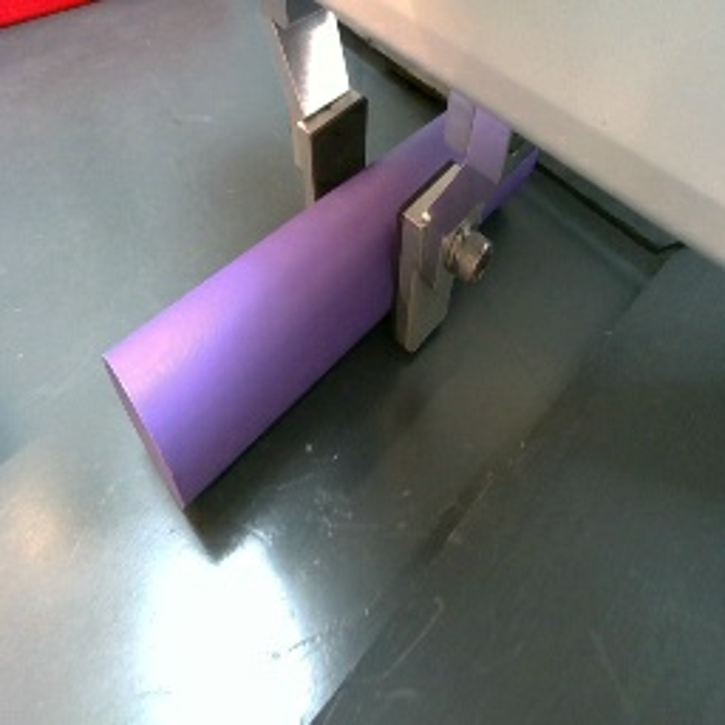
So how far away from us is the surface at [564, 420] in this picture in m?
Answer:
Maybe 0.114 meters.
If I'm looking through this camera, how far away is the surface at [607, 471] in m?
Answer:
The camera is 0.093 meters from the surface at [607, 471].
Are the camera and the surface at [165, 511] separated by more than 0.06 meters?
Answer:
yes
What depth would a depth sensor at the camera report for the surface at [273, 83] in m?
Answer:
0.217 meters, roughly.
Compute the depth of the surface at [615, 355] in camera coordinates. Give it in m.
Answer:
It's roughly 0.124 meters from the lens.
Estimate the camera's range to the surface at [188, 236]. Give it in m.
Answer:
That's 0.162 meters.
